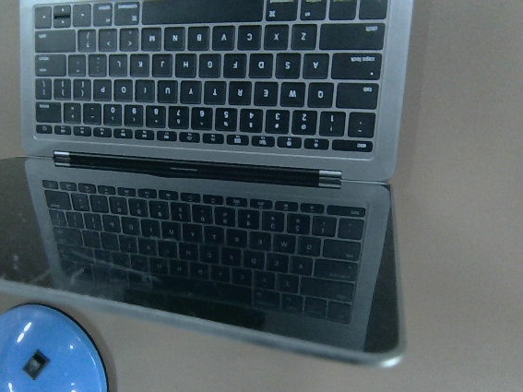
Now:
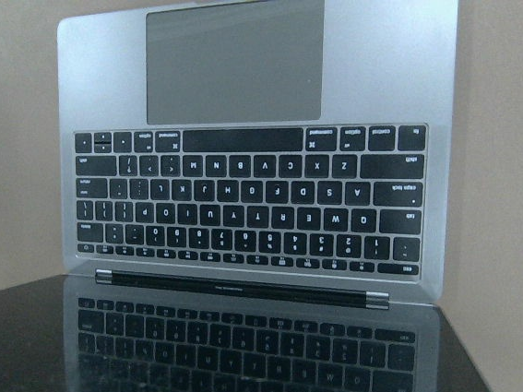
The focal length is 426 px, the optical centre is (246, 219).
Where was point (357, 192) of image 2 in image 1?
[315, 65]
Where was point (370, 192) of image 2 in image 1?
[328, 64]
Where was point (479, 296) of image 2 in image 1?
[432, 176]
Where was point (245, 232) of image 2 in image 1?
[202, 110]
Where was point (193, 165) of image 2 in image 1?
[151, 38]
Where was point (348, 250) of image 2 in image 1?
[303, 127]
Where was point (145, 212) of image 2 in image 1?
[103, 90]
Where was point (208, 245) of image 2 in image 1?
[165, 124]
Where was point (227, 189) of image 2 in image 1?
[185, 63]
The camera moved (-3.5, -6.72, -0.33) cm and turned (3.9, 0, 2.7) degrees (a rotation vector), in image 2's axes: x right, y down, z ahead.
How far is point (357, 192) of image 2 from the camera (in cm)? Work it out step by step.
Match in image 1: (315, 65)
Lens distortion: small
With the camera's turn undone = (315, 65) rotated by (-3.9, 0, -2.7) degrees = (307, 94)
Parallax in y = 94 - 192 = -98 px
Pixels from centre = 94 - 219 = -125 px
Depth = (focal length * move down - pixels from centre * move ahead) / parallax = (426 * (-6.72) - (-125) * (-0.33)) / (-98) = (-2862.72 - 41.25) / (-98) = -2903.97 / (-98) = 29.6 cm
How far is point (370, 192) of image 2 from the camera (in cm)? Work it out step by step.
Match in image 1: (328, 64)
Lens distortion: small
With the camera's turn undone = (328, 64) rotated by (-3.9, 0, -2.7) degrees = (320, 93)
Parallax in y = 93 - 192 = -99 px
Pixels from centre = 93 - 219 = -126 px
Depth = (focal length * move down - pixels from centre * move ahead) / parallax = (426 * (-6.72) - (-126) * (-0.33)) / (-99) = (-2862.72 - 41.58) / (-99) = -2904.3 / (-99) = 29.3 cm
